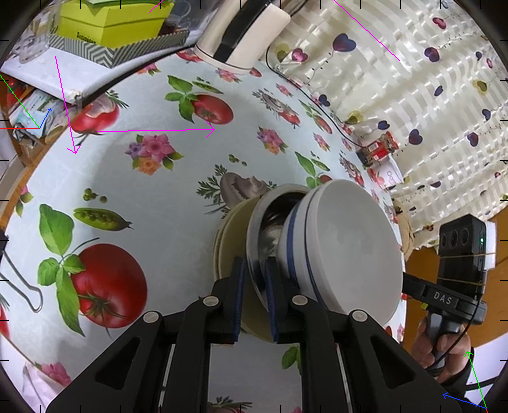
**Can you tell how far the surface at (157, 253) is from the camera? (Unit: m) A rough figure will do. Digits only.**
0.15

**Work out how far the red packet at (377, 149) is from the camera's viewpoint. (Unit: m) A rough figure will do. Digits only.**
0.48

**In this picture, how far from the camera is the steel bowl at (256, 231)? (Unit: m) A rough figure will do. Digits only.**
0.13

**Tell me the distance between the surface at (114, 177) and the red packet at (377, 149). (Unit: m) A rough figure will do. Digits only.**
0.63

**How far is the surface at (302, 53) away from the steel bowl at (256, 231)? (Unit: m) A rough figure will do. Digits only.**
0.60

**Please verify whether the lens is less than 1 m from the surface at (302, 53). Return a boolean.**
True

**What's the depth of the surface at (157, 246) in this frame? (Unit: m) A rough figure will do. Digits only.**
0.15

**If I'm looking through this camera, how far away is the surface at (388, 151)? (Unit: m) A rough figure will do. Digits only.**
0.46

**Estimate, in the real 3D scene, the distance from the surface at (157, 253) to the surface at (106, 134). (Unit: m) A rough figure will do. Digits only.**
0.14

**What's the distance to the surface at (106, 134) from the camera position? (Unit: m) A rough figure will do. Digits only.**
0.15

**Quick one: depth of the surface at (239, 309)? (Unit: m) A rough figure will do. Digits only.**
0.08

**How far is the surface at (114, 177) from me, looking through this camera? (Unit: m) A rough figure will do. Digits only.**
0.15

